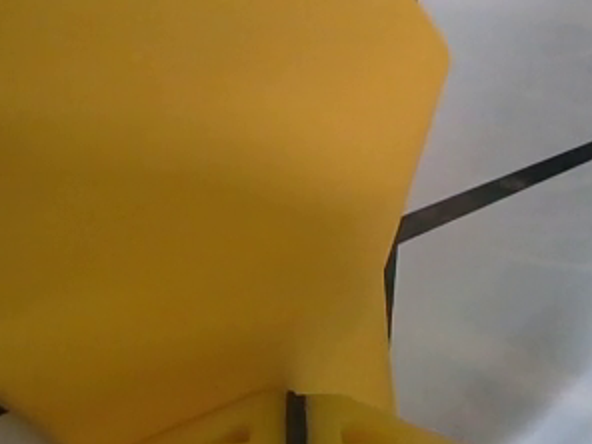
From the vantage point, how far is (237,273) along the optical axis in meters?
0.081

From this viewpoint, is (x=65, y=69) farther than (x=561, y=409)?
No

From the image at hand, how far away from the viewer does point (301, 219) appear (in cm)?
8.5

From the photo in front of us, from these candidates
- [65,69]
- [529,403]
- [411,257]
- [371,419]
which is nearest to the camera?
[65,69]

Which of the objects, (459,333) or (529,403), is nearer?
(459,333)

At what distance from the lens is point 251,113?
2.93 inches

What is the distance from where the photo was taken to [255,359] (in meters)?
0.088

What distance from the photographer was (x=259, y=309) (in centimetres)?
8.5

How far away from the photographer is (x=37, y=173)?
0.201 ft

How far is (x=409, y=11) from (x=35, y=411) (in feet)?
0.191

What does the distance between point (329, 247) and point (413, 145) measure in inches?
0.73

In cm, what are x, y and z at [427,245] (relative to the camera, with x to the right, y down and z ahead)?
(1.9, 0.3, 11.7)

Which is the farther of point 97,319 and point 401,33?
point 401,33

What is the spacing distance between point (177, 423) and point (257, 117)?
0.107 ft

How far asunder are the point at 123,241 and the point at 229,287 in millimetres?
15

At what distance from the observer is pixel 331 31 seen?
80 millimetres

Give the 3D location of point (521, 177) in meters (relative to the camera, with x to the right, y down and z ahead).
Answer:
(0.038, -0.008, 0.135)

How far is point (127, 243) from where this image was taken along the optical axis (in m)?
0.070

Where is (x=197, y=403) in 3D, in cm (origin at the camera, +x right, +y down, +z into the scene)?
(-1.0, 1.9, 8.4)

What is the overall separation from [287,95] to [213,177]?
0.011 metres

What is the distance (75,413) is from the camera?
73 millimetres

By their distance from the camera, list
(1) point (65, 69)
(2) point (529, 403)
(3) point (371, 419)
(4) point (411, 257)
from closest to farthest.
(1) point (65, 69)
(3) point (371, 419)
(4) point (411, 257)
(2) point (529, 403)

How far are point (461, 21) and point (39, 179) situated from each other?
0.223ft
